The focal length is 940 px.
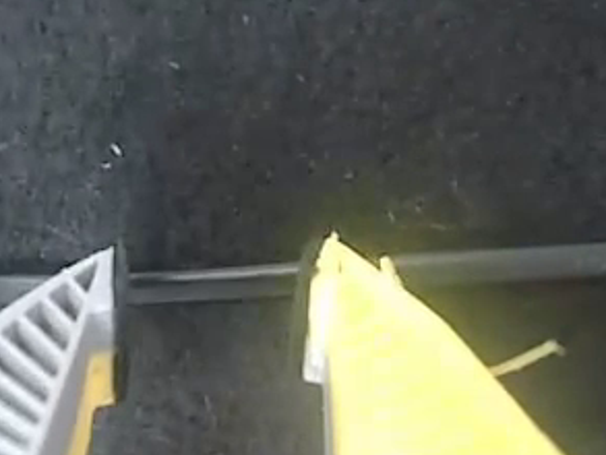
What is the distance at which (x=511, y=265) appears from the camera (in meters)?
0.132

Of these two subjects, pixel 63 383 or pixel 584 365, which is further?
pixel 584 365

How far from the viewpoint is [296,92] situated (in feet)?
0.403

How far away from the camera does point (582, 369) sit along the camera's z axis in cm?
13.8

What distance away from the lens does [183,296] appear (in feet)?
0.427

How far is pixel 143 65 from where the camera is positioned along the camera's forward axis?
0.393 ft

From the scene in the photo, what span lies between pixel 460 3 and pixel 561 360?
0.052 meters

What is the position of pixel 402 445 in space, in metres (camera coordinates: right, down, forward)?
(0.009, 0.020, 0.091)

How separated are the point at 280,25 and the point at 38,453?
0.196 ft

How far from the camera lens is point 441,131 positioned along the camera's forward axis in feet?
0.413

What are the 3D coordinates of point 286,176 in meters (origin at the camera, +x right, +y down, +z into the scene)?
(-0.002, -0.007, 0.126)

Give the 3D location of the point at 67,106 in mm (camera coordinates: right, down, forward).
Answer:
(-31, -16, 121)

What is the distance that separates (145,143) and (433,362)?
0.048 m

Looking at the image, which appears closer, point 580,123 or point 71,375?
point 71,375

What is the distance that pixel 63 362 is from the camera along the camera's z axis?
0.347 ft

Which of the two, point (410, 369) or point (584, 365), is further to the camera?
point (584, 365)

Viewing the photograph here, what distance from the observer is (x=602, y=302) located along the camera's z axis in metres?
0.135

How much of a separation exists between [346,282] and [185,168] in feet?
0.090

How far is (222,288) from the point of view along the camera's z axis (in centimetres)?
13.0

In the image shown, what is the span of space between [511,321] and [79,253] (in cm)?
6.0
